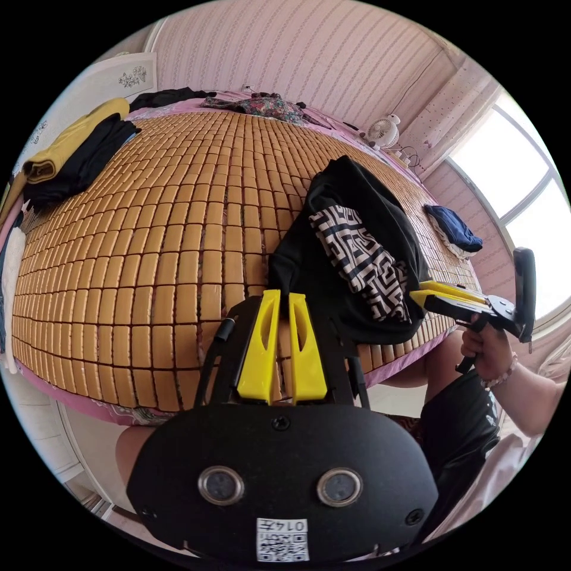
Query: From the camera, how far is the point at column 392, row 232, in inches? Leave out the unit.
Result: 8.8
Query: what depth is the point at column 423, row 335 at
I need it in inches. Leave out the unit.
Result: 10.4
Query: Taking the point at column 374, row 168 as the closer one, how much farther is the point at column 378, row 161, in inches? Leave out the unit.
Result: 4.5
